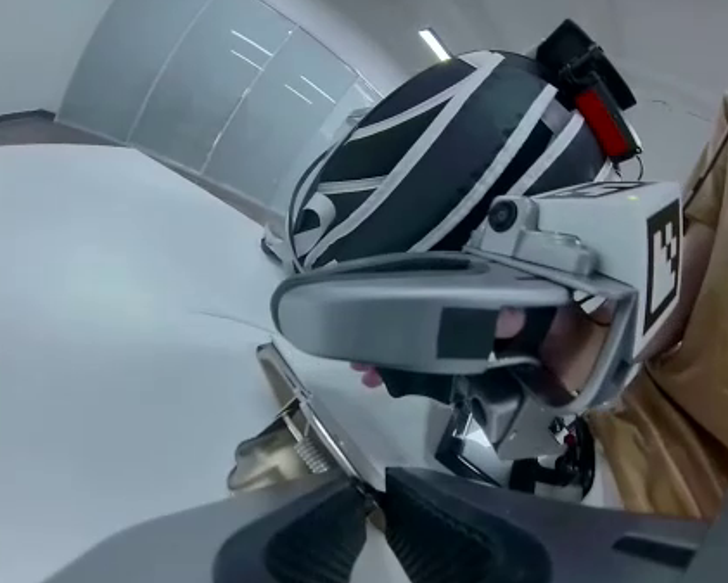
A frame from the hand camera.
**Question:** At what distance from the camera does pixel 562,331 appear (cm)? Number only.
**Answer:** 9.2

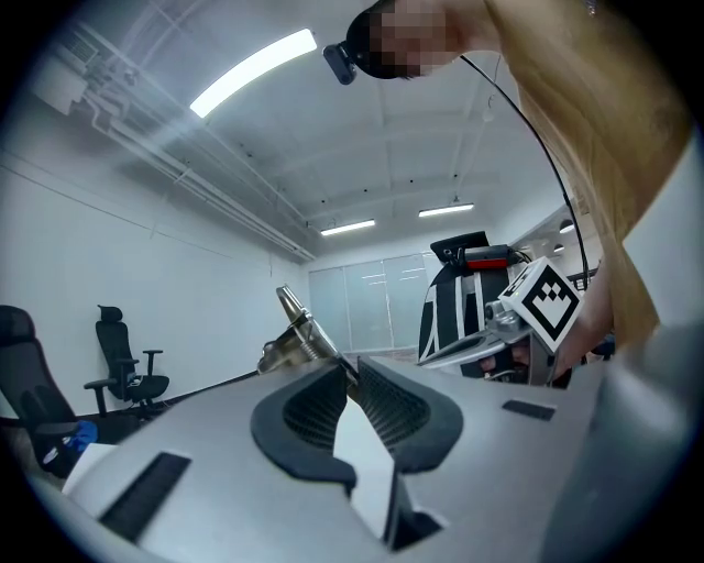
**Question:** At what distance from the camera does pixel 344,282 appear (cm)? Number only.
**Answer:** 464.4

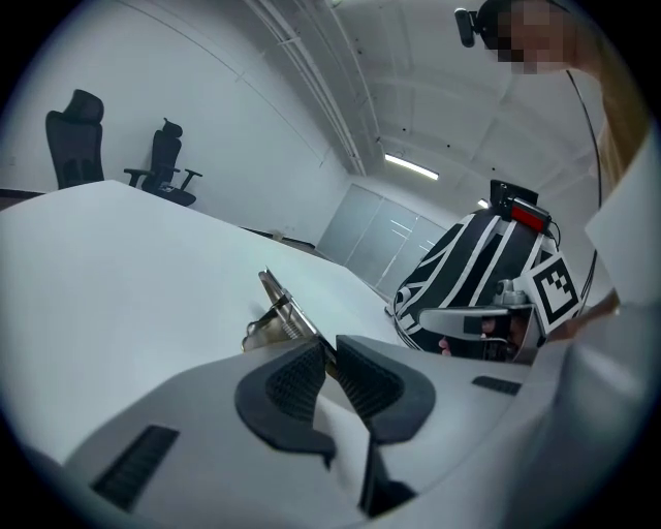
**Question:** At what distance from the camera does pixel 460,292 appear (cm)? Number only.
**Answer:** 24.2

